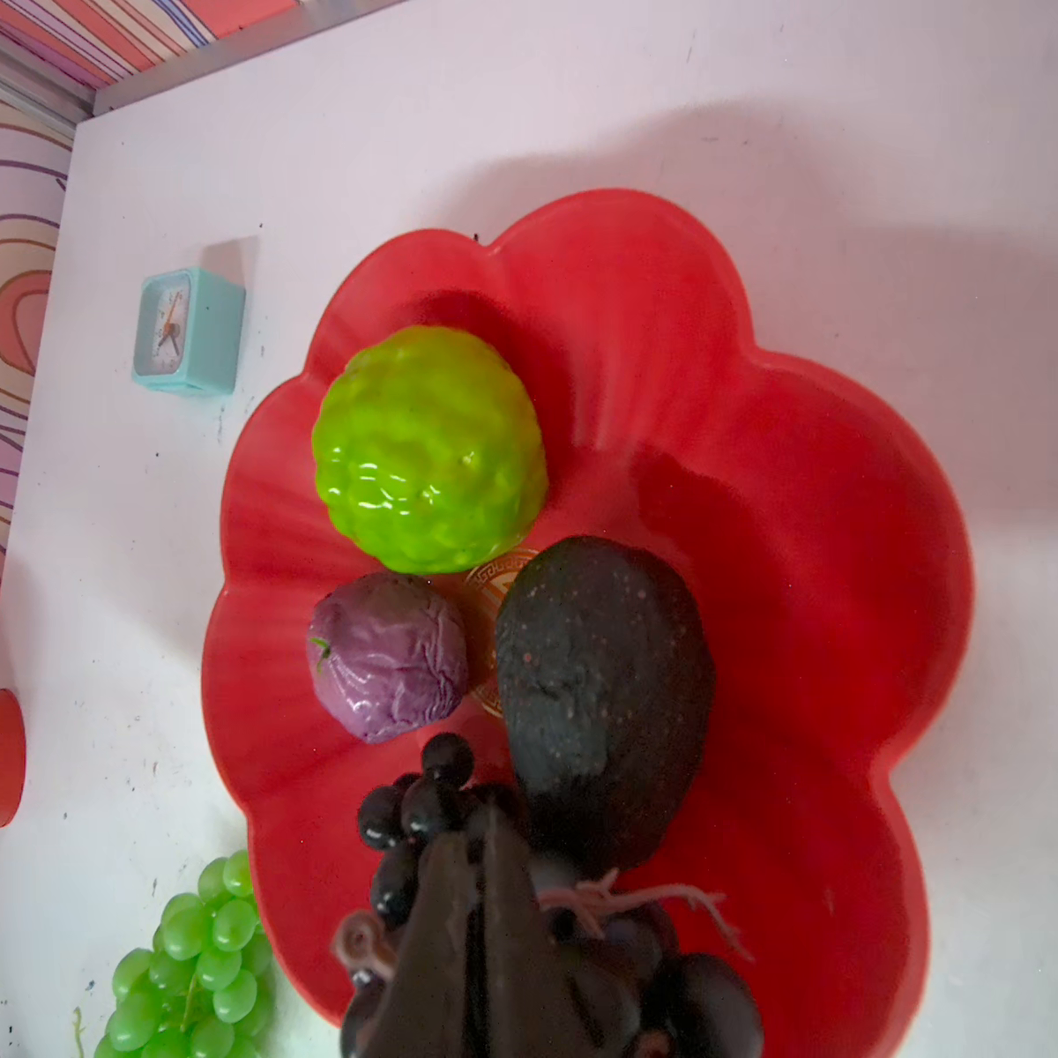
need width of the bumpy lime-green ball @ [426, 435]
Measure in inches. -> 2.8 inches
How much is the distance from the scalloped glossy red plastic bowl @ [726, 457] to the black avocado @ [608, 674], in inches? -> 2.7 inches
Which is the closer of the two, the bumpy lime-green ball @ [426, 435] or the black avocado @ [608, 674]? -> The black avocado
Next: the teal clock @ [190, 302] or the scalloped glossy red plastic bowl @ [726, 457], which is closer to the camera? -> The scalloped glossy red plastic bowl
